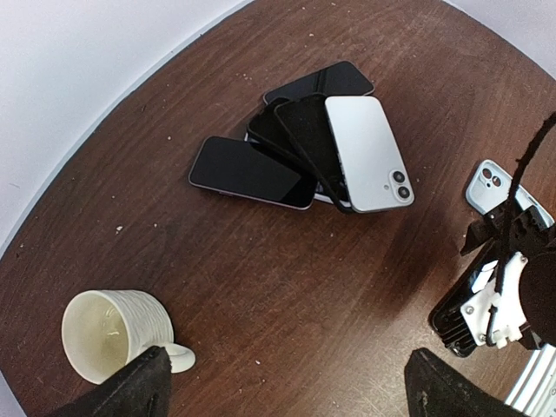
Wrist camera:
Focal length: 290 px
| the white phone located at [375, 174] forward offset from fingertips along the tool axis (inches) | 9 |
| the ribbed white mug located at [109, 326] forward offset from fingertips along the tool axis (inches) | 6 |
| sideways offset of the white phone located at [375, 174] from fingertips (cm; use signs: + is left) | -9 |
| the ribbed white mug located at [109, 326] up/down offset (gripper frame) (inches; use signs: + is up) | -6 |
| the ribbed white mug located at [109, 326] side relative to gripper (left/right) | left |
